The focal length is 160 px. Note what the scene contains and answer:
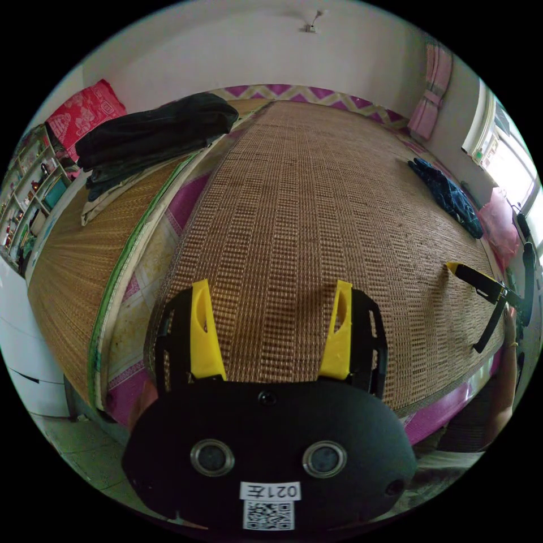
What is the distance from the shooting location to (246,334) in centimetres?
17.4

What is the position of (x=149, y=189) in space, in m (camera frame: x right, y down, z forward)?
(-0.296, -0.208, 0.277)

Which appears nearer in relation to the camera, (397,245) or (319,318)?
(319,318)

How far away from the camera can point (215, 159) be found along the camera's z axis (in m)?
0.359

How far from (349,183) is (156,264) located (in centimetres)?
42.7

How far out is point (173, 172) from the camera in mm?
292

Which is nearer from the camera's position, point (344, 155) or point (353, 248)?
point (353, 248)

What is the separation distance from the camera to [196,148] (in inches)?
12.41

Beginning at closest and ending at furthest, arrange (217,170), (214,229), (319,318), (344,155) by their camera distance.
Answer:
1. (319,318)
2. (214,229)
3. (217,170)
4. (344,155)

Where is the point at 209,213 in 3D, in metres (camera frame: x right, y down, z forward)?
(-0.110, -0.108, 0.250)

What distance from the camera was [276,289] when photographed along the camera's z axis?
19.8 centimetres

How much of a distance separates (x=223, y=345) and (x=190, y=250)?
0.466 ft

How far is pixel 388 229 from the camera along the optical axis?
0.255m

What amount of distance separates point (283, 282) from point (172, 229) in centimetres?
23.1

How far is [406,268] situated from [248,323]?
26.9 cm

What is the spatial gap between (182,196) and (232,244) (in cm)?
20.5

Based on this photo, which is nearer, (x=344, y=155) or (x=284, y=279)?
(x=284, y=279)

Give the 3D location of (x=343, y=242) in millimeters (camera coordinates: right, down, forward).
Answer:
(109, -54, 234)

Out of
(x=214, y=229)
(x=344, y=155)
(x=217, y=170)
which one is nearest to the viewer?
(x=214, y=229)

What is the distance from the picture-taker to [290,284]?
20.2cm

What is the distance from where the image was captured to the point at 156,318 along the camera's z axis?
0.165 m

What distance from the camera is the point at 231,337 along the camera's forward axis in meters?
0.171

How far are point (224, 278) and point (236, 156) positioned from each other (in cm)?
34.2
